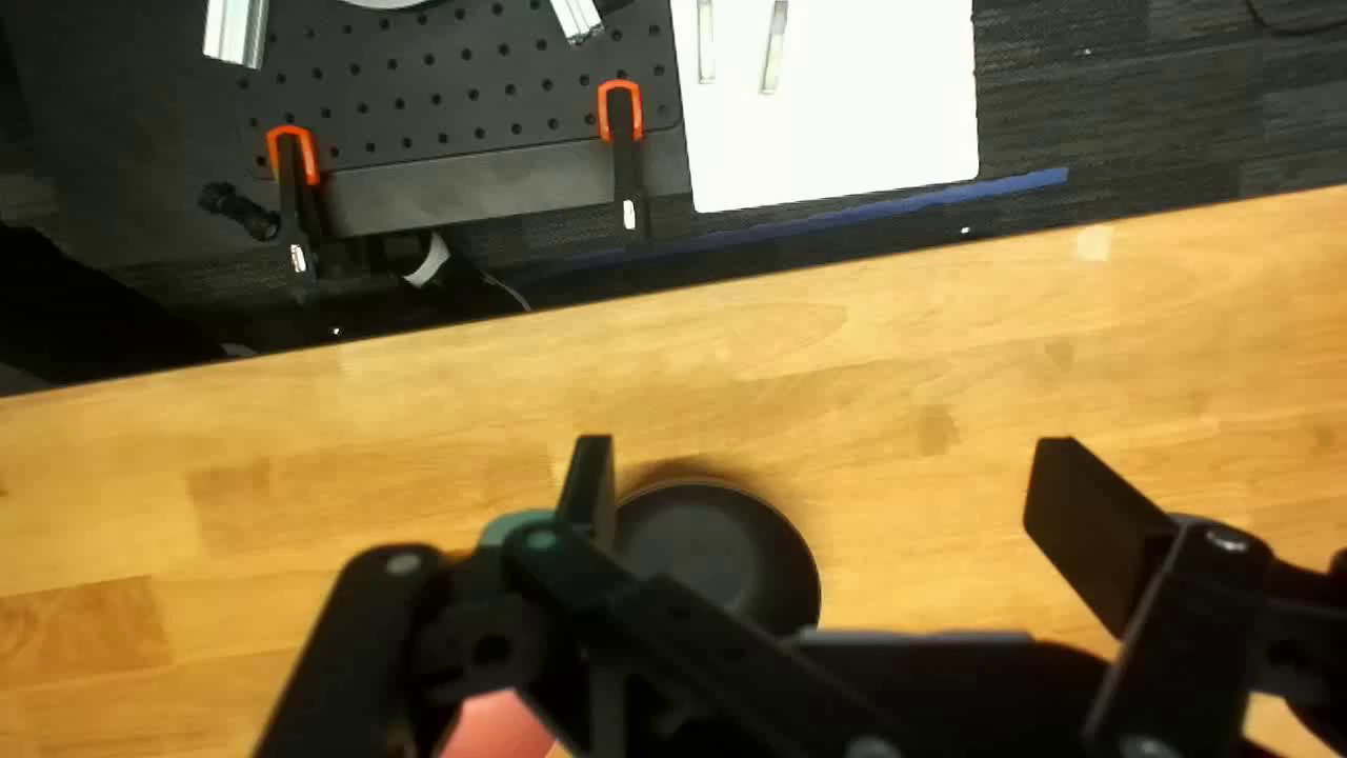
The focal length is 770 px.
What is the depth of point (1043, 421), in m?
0.559
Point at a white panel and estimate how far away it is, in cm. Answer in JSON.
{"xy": [831, 115], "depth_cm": 53.0}
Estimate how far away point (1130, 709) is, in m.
0.074
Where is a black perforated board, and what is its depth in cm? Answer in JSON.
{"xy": [463, 96], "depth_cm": 52.6}
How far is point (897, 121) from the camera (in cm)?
53.1
